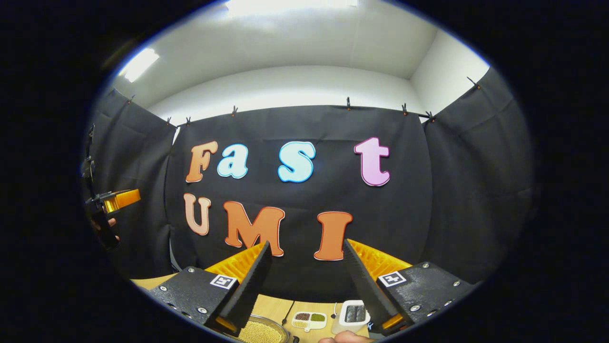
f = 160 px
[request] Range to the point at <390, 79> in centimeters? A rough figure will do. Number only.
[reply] 145
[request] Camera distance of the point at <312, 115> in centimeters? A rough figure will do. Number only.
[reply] 69
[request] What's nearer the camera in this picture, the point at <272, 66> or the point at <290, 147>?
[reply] point at <290, 147>
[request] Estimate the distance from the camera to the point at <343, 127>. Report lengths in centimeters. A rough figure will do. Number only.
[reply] 67
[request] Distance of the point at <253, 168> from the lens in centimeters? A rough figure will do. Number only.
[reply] 69
